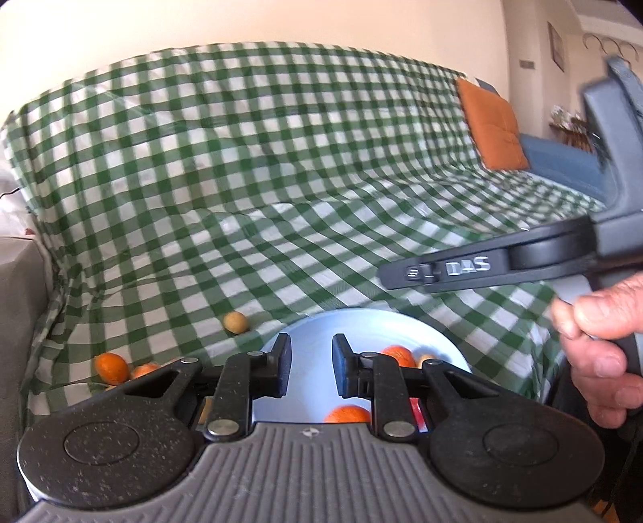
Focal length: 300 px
Looking at this photo, what's the depth of the green-and-white checked cloth at (281, 181)? approximately 0.647 metres
Do you think the orange cushion at (492, 124) or the light blue plate at (442, 342) is closer to the camera? the light blue plate
Depth to the spot at pixel (454, 479), please. approximately 0.040 metres
distance from camera to the spot at pixel (148, 87)? approximately 0.469 metres
I'm wondering how far the spot at pixel (199, 258) is from the green-and-white checked cloth at (281, 181). approximately 0.266 metres
Which is the more distant of the spot at pixel (359, 56) and the spot at pixel (199, 258)? the spot at pixel (359, 56)
Which of the spot at pixel (272, 46) and the spot at pixel (496, 308) is the camera farther from? the spot at pixel (272, 46)
